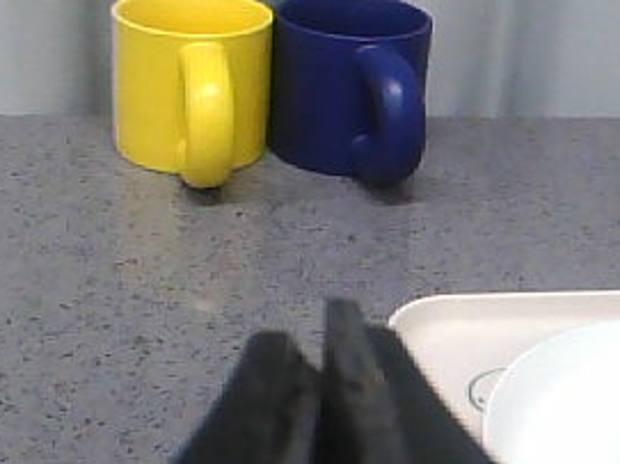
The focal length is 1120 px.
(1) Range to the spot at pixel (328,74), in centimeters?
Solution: 59.4 centimeters.
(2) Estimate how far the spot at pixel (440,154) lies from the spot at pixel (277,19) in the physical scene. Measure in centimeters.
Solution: 12.6 centimeters.
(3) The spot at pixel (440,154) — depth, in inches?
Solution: 25.8 inches.
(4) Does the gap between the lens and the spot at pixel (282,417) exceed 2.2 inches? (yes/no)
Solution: Yes.
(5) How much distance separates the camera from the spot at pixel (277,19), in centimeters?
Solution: 61.4 centimeters.
